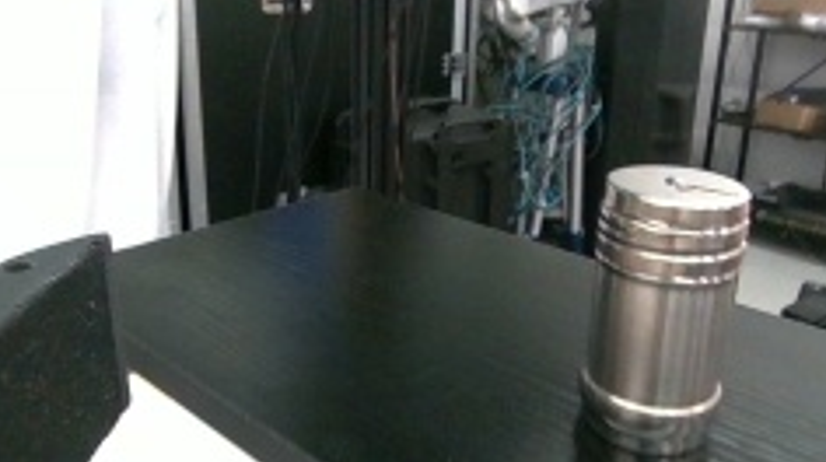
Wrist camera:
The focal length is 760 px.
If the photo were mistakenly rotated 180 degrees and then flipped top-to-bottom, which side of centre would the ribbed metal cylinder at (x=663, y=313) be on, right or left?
left

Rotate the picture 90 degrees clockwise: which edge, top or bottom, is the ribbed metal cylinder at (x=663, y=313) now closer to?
bottom

